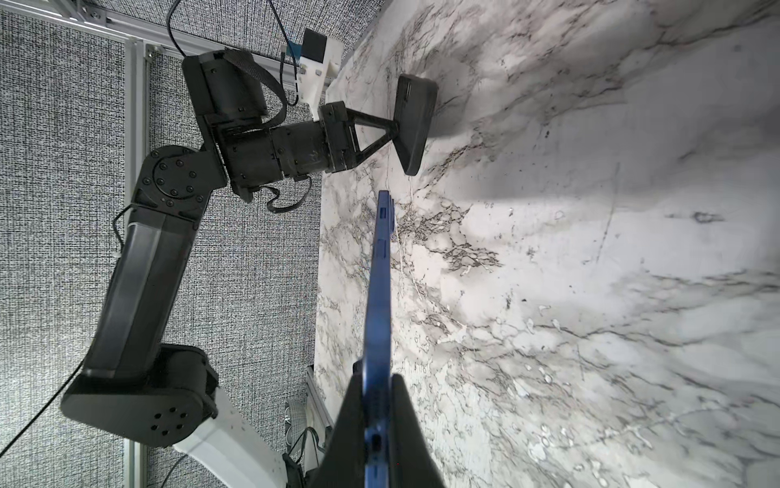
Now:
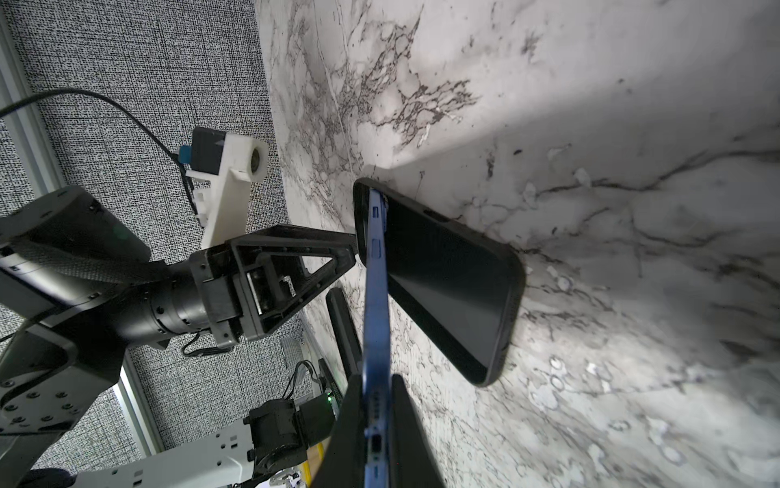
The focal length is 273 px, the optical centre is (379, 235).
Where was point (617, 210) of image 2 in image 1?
[572, 344]
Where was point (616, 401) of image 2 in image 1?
[576, 452]
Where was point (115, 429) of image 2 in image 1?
[108, 474]
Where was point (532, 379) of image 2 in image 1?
[531, 440]
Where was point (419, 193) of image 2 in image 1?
[459, 304]
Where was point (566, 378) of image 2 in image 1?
[550, 438]
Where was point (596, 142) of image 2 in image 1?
[561, 309]
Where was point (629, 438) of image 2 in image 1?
[583, 475]
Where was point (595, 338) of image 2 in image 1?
[564, 413]
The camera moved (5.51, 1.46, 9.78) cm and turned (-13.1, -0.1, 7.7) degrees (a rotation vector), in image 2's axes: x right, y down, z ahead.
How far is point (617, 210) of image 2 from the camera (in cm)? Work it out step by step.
In image 1: (572, 344)
Lens distortion: small
With the camera's turn undone = (572, 344) rotated by (13.1, 0.1, -7.7) degrees = (571, 252)
Shift in x = 571 − 617 = -46 px
Pixels from centre = 571 − 379 = 192 px
Depth = (focal length × move right − pixels from centre × move ahead) / shift = (273 × 5.51 − 192 × 9.78) / (-46) = (1504.23 − 1877.76) / (-46) = -373.53 / (-46) = 8.1 cm
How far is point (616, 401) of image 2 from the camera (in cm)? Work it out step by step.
In image 1: (576, 452)
Lens distortion: small, but non-square pixels can throw off triangulation
Depth ≈ 9.2 cm
